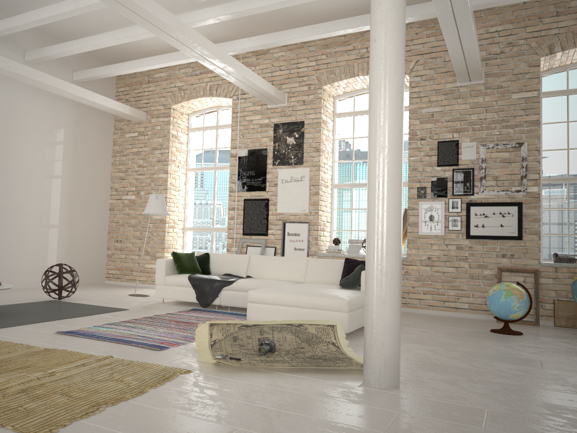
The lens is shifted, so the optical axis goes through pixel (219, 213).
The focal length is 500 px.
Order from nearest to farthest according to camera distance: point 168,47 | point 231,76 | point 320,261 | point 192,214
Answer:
point 320,261, point 231,76, point 168,47, point 192,214

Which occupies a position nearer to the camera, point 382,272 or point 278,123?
point 382,272

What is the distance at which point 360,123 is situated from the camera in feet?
29.6

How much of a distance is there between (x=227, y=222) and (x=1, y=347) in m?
5.77

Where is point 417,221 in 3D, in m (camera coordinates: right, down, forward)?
(3.07, 0.12, 7.77)

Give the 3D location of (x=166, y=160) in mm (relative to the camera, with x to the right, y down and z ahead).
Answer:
(-1082, -1097, 10299)

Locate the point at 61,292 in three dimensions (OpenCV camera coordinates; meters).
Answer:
(-2.31, 1.15, 7.37)

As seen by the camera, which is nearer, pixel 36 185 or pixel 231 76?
pixel 231 76

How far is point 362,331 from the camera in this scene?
570cm

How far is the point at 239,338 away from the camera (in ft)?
14.9

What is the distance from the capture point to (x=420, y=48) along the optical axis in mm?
7936

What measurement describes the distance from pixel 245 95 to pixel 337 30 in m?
2.51

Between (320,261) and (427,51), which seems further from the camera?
(427,51)

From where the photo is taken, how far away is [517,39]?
286 inches

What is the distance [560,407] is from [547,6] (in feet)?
20.7

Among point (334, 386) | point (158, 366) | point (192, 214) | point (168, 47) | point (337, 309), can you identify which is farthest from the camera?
point (192, 214)

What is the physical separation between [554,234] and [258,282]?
451 centimetres

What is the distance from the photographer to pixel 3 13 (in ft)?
28.6

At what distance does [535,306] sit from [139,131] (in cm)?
777

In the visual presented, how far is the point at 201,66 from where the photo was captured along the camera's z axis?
10.0 m

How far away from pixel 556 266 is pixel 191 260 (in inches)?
200

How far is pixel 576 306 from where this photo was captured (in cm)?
668

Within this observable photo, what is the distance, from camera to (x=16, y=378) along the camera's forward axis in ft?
10.5
